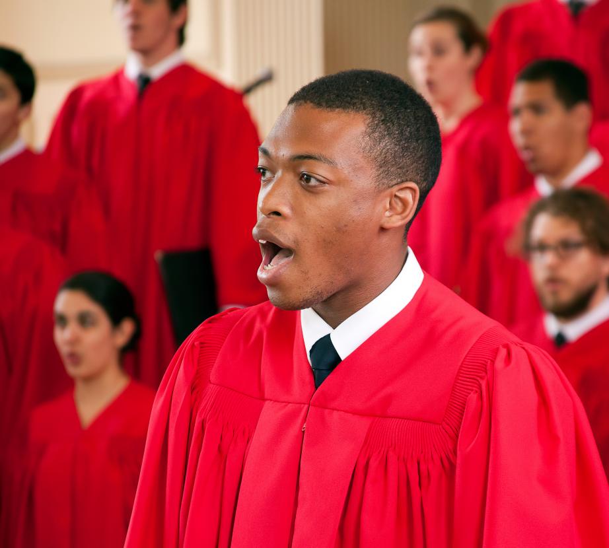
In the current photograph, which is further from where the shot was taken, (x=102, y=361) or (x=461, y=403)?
(x=102, y=361)

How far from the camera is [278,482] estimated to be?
3.11 meters

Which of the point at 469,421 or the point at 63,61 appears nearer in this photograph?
the point at 469,421

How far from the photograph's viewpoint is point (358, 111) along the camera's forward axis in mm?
3053

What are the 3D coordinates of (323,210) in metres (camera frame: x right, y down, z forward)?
(0.03, -0.09, 3.00)

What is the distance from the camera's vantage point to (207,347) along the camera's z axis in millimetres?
3434

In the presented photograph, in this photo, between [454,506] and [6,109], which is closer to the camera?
[454,506]

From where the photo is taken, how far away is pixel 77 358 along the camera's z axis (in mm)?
6828

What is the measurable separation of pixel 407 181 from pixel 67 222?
15.6 feet

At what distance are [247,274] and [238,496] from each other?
14.8 feet

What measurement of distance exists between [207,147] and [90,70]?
491 centimetres

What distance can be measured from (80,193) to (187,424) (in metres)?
4.50

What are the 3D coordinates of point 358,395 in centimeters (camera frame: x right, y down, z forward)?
(8, 18, 308)

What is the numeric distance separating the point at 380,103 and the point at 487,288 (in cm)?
520

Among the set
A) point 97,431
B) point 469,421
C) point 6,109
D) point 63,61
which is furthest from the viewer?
point 63,61

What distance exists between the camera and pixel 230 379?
3.32 meters

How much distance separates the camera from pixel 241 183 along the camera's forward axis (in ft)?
25.3

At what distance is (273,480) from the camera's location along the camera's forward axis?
122 inches

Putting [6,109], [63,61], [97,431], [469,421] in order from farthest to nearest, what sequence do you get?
[63,61] > [6,109] > [97,431] > [469,421]

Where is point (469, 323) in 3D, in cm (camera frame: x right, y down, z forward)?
(24, 7, 308)

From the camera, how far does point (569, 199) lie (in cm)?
698

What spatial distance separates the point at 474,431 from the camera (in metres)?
2.91

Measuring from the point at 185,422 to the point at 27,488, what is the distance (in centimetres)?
343
